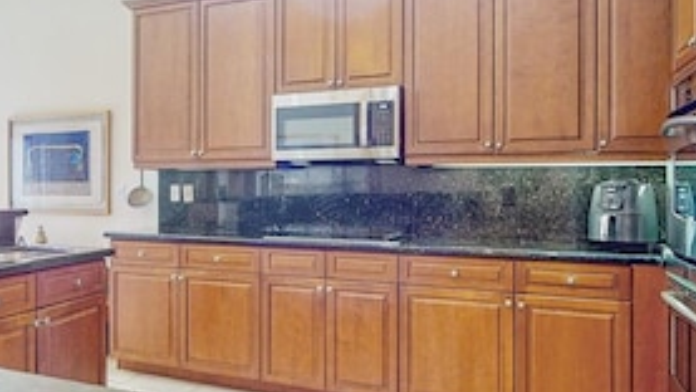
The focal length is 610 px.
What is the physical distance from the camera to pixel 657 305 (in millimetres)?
2791

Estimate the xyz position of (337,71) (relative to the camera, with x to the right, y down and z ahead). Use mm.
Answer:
(-93, -687, 3390)

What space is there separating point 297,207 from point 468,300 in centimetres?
121

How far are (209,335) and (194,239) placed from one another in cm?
54

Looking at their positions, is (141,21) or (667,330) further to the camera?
(141,21)

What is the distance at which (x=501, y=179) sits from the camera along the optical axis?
3421 mm

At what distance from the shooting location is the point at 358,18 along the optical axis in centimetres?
337

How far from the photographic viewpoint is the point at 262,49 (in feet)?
11.5

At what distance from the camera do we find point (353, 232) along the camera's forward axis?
11.9 ft

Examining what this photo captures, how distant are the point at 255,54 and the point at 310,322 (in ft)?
5.15

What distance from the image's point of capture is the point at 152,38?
3.72m

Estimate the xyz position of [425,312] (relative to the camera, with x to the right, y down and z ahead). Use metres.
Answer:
(0.33, 0.56, 3.06)

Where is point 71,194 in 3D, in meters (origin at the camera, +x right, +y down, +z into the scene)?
(-2.04, -0.01, 4.15)

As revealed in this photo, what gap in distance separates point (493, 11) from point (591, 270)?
1.30 metres

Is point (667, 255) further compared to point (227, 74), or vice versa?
point (227, 74)

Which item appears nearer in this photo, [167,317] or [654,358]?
[654,358]

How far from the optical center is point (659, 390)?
2.80 metres

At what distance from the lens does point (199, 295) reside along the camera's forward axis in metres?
3.38

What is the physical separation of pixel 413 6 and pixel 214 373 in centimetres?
226

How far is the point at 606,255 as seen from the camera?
2846 mm

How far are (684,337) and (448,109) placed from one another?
140 cm
